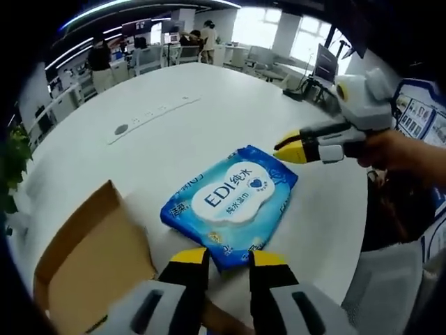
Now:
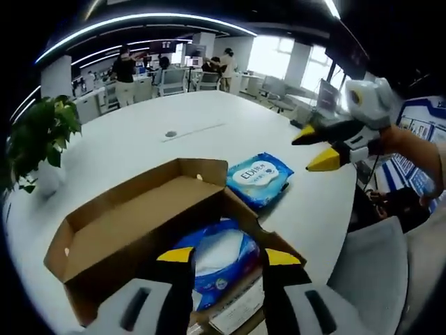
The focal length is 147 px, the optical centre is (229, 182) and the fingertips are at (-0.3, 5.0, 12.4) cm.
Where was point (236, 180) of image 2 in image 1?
[196, 211]
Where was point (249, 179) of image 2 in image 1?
[219, 206]
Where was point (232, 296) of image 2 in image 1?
out of view
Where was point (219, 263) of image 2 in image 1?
out of view
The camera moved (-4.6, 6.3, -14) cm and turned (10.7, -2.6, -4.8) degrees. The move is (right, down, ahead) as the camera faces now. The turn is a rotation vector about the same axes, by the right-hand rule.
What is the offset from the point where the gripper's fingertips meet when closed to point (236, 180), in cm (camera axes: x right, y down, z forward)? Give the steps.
In image 1: (196, 211)
Lens distortion: small
With the camera's turn undone = (196, 211) rotated by (-10.7, 2.6, 4.8) degrees = (198, 238)
Disparity in y = 238 - 180 = 58 px
Pixels from centre = 238 - 182 = 56 px
Depth = (focal length × move down - pixels from centre × move ahead) / disparity = (147 × 6.3 - 56 × (-14)) / 58 = (926.1 - (-784)) / 58 = 1710.1 / 58 = 29.5 cm
Right of the camera = (x - centre x) × depth / focal length = (236 - 229) × 29.5 / 147 = 1.4 cm
Down from the camera = (y - centre y) × depth / focal length = (180 - 182) × 29.5 / 147 = -0.4 cm
Offset = (right, down, depth) - fingertips = (1.4, -0.4, 29.5) - (-0.3, 5.0, 12.4) = (1.7, -5.4, 17.1) cm
Would closing now pinch that exact spot? no
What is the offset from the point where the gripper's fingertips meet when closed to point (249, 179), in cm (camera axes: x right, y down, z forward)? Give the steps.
In image 1: (219, 206)
Lens distortion: small
With the camera's turn undone = (219, 206) rotated by (-10.7, 2.6, 4.8) degrees = (222, 235)
Disparity in y = 235 - 179 = 56 px
Pixels from centre = 235 - 182 = 53 px
Depth = (focal length × move down - pixels from centre × move ahead) / disparity = (147 × 6.3 - 53 × (-14)) / 56 = (926.1 - (-742)) / 56 = 1668.1 / 56 = 29.8 cm
Right of the camera ≈ 3.9 cm
Down from the camera ≈ -0.6 cm
Offset = (right, down, depth) - fingertips = (3.9, -0.6, 29.8) - (-0.3, 5.0, 12.4) = (4.2, -5.6, 17.4) cm
Would closing now pinch that exact spot? no
